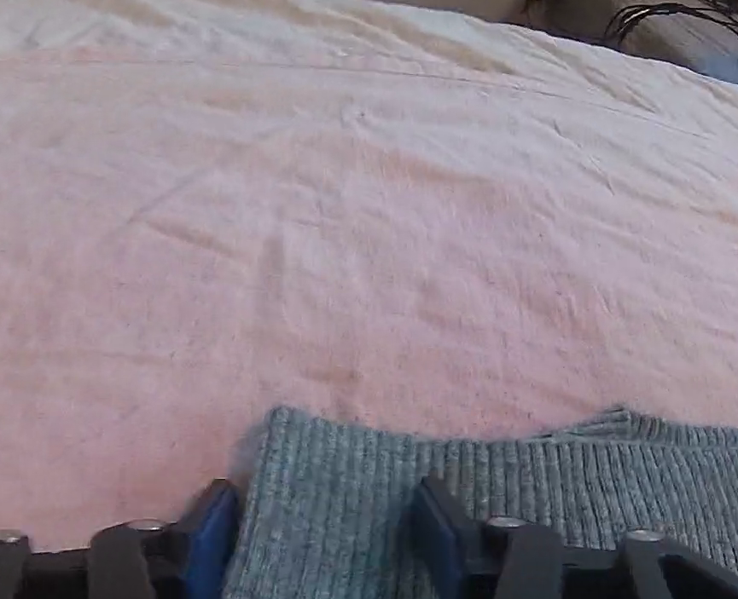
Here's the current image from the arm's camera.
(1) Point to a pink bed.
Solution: (299, 220)
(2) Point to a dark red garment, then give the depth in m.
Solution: This image doesn't seem to have a dark red garment in it.
